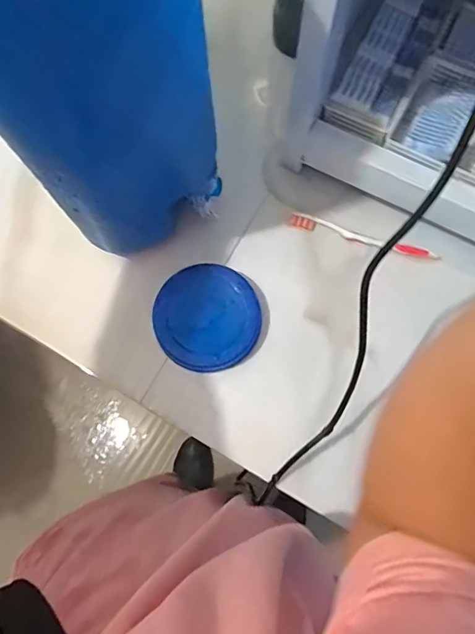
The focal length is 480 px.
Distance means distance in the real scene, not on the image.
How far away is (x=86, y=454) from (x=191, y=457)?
312 mm

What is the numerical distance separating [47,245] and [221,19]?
0.388 meters

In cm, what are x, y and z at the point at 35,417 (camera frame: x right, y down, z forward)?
(-56.6, 28.2, 135.4)

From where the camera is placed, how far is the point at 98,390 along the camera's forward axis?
1396mm

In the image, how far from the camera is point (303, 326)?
56.9cm

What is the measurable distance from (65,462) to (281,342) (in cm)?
105.6

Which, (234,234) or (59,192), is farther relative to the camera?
(234,234)

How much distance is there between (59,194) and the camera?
0.423m

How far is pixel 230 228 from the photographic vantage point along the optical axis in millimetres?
585

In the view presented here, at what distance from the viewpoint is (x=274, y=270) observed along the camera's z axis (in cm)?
58.3

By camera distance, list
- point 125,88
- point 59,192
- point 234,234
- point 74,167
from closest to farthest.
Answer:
point 125,88, point 74,167, point 59,192, point 234,234

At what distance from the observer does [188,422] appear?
3.076ft

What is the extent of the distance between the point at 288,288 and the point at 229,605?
14.35 inches

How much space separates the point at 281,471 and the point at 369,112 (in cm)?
39.0

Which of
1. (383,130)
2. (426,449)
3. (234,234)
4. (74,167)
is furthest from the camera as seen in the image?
(234,234)

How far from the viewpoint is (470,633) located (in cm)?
22.9

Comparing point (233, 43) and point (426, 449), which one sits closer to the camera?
point (426, 449)

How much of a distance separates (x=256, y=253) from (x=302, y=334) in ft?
0.365

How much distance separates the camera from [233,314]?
0.541 metres

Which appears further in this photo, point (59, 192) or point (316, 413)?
point (316, 413)

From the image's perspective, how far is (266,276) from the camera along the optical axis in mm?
580

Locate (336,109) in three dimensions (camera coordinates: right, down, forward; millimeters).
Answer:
(106, -222, 519)

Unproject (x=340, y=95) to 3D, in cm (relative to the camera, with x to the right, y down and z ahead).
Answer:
(10.9, -23.4, 51.1)
